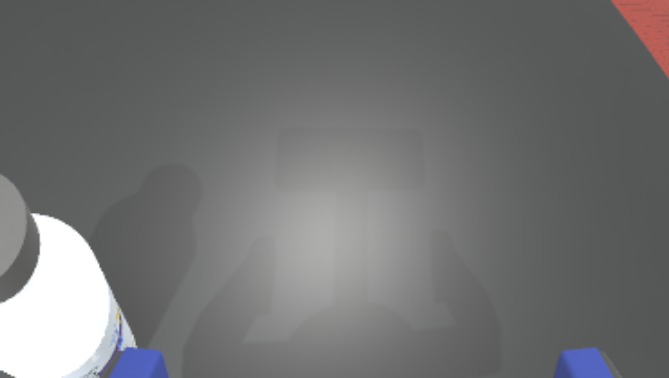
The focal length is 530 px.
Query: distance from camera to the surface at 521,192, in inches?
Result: 14 inches
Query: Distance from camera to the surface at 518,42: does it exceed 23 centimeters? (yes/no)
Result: yes
